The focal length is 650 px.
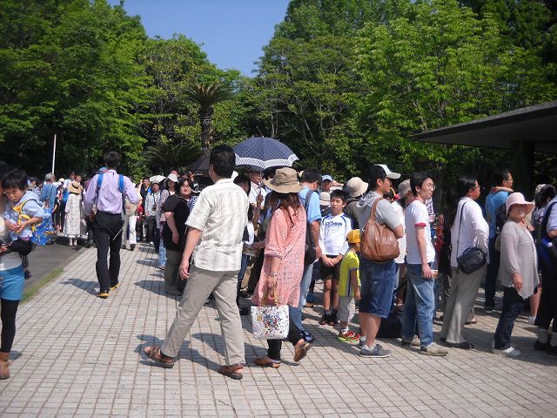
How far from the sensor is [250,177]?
970 centimetres

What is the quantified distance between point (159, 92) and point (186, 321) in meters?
34.6

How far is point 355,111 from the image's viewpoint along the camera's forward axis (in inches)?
1341

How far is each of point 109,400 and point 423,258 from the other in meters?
3.50

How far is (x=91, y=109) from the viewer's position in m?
29.4

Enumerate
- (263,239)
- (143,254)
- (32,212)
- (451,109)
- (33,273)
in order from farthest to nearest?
(451,109) → (143,254) → (33,273) → (263,239) → (32,212)

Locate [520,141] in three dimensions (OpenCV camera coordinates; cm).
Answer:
(493, -138, 1321)

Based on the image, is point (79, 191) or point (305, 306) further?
point (79, 191)

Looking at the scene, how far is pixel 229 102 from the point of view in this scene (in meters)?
41.6

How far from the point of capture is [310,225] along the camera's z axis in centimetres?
748

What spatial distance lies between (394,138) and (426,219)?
24.0 m

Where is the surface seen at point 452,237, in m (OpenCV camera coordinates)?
(2.01, 0.33, 7.47)

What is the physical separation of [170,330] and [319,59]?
3689 centimetres

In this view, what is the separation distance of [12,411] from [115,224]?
5179 mm

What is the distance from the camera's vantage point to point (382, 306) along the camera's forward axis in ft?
21.9

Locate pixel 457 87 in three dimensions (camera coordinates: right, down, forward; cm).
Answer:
(781, -530, 2825)

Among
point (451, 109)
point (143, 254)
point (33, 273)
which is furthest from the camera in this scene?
point (451, 109)

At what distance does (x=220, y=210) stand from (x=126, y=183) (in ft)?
15.0

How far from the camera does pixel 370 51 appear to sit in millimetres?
30547

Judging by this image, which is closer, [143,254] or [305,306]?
[305,306]

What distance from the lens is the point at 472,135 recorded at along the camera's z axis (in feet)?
42.5

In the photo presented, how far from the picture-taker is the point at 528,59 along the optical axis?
28375mm

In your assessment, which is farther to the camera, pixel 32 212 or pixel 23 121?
pixel 23 121
